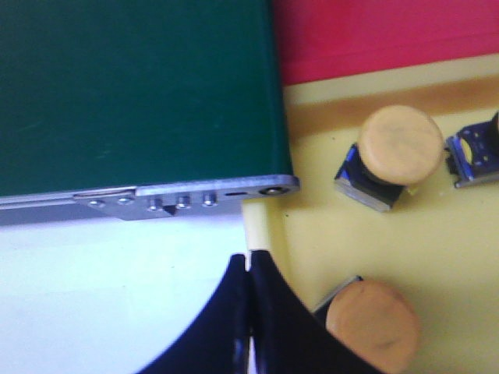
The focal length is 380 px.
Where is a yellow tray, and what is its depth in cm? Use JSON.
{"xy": [432, 247], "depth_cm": 23.8}
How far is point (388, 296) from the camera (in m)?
0.164
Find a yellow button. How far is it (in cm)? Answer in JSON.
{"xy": [401, 140], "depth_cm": 17.9}
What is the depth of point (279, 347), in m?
0.067
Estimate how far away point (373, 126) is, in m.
0.181
